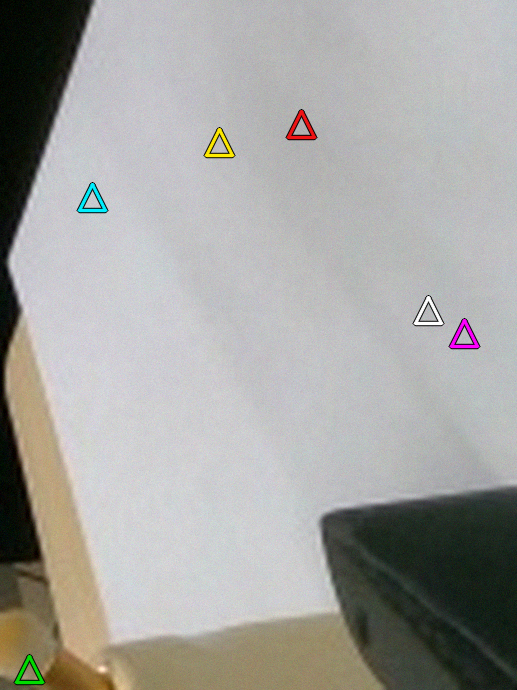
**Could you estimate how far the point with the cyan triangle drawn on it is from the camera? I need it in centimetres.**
around 55.9 cm

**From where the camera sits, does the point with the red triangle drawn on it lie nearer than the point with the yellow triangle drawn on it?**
yep

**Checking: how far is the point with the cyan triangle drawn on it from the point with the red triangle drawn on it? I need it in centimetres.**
around 21.8 cm

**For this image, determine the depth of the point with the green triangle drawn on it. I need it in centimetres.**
around 21.6 cm

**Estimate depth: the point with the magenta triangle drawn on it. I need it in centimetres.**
around 29.2 cm

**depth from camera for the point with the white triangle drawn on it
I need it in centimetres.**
around 30.5 cm

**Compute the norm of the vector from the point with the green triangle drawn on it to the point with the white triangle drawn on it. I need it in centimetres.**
around 15.1 cm

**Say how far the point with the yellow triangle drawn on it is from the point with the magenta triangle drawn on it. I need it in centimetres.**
around 17.8 cm

